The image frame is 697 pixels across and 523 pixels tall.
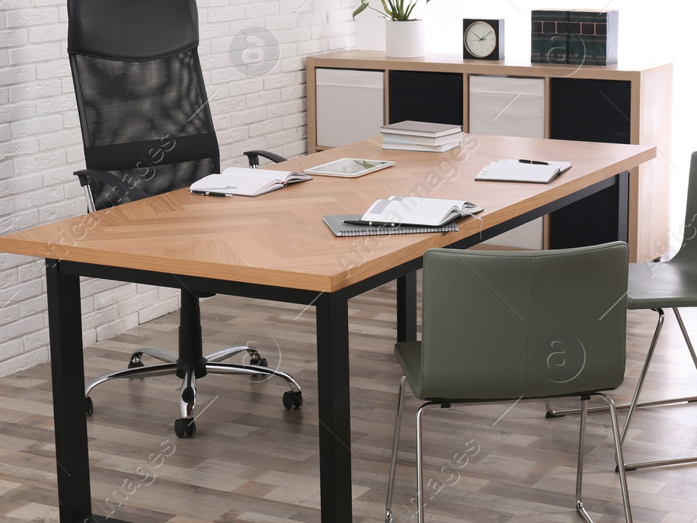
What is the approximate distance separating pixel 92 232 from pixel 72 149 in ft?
5.12

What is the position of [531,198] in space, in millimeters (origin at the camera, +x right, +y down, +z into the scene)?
(492, -169, 3253)

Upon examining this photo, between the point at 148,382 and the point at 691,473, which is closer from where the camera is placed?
the point at 691,473

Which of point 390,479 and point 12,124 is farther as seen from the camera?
point 12,124

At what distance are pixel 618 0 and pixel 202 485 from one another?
3.19 m

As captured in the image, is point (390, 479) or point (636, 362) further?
point (636, 362)

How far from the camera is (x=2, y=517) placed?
315 cm

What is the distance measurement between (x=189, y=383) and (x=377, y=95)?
223 cm

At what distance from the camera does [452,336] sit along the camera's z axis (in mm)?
2524

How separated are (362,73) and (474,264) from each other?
10.7ft

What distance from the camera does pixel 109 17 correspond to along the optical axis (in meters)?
3.85

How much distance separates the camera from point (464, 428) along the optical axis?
12.0 feet

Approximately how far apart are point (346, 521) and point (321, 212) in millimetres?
829

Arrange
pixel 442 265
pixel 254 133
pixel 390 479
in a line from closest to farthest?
pixel 442 265, pixel 390 479, pixel 254 133

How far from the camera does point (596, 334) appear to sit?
2552 mm

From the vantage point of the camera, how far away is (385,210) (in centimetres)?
302

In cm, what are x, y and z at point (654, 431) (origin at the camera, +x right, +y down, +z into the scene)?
(91, 50, 359)

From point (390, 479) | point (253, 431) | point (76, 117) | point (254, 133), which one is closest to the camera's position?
point (390, 479)

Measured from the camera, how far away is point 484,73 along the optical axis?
5319 mm

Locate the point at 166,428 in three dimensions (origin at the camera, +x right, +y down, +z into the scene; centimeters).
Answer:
(-55, 50, 375)

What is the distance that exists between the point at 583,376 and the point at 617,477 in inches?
32.4

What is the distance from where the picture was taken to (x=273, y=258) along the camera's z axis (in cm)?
267

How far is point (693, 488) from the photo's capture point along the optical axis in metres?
3.20
